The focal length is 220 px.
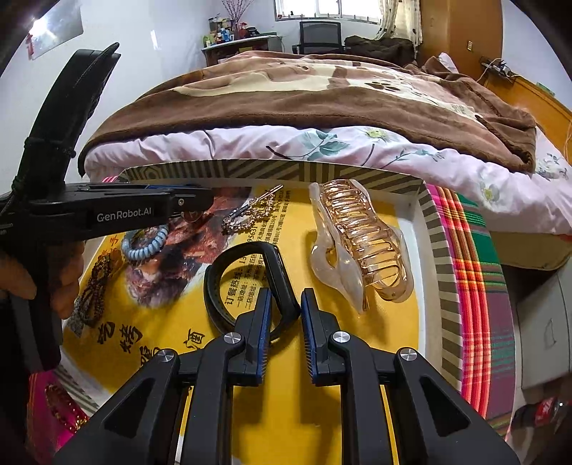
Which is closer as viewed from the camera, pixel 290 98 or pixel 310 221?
pixel 310 221

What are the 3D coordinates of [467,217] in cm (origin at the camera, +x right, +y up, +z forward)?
(18.9, 2.4, 16.8)

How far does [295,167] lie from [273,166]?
19 mm

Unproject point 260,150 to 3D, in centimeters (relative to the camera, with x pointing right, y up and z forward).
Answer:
(-4.3, 16.1, 37.3)

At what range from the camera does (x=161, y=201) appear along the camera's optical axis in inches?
4.29

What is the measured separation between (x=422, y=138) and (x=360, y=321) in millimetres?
444

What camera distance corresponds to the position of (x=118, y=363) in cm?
11.0

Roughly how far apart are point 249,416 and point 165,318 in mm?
86

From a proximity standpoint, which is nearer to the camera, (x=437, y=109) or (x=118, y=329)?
(x=118, y=329)

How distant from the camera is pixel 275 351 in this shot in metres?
0.118

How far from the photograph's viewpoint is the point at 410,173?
318 mm

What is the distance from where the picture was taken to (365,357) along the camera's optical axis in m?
0.065

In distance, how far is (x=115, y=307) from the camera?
0.137 metres

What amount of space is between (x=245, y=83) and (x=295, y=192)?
2.149 feet

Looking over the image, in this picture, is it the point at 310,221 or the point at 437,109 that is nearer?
the point at 310,221

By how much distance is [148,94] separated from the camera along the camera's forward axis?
58.7cm

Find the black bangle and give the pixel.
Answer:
(247, 283)

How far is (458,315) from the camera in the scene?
0.085 m
